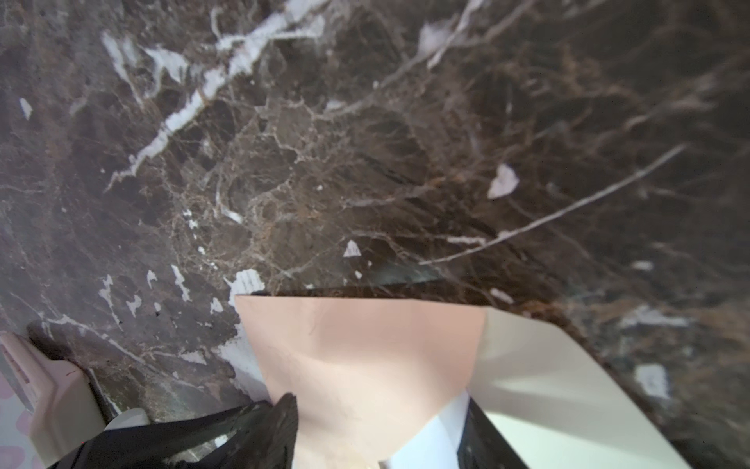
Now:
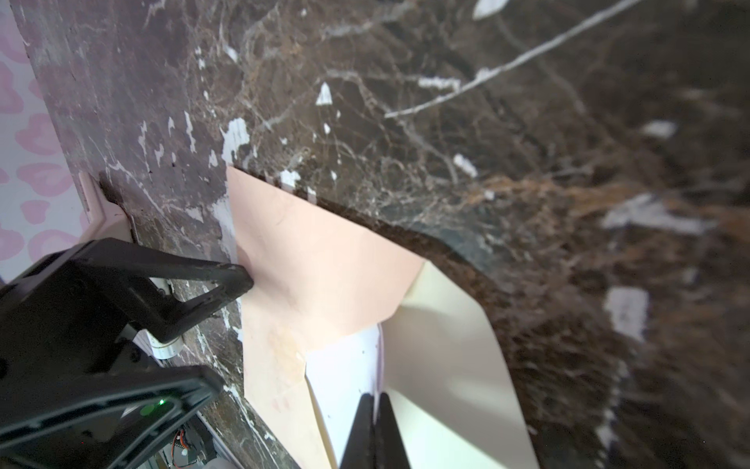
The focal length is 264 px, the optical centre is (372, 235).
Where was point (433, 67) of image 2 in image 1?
[459, 229]
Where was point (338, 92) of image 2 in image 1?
[366, 247]
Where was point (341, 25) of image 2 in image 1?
[363, 199]
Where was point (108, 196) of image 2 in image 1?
[48, 352]
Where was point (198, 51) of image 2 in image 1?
[188, 213]
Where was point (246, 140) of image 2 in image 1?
[261, 287]
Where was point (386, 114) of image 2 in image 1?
[419, 262]
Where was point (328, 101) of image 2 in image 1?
[357, 254]
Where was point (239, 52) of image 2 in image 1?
[244, 216]
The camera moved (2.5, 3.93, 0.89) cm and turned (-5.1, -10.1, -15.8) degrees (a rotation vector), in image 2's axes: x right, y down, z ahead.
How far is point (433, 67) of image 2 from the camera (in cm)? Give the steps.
Same point in image 1: (459, 229)
Lens distortion: small, but non-square pixels can throw off triangulation
Estimated depth ≈ 6.5 cm
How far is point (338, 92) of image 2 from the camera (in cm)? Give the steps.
Same point in image 1: (366, 247)
Lens distortion: small, but non-square pixels can throw off triangulation
Estimated depth ≈ 8.3 cm
